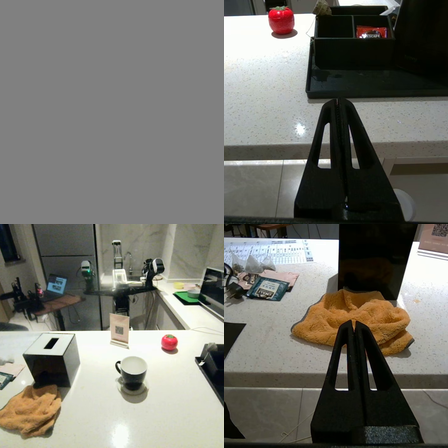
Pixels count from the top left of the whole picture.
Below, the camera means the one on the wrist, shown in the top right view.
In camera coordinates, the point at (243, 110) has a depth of 31.9 cm.
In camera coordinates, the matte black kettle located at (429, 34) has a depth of 37.5 cm.
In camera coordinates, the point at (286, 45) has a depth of 50.1 cm.
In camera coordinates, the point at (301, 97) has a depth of 35.0 cm.
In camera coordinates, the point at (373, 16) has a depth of 45.2 cm.
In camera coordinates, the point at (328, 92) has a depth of 34.5 cm.
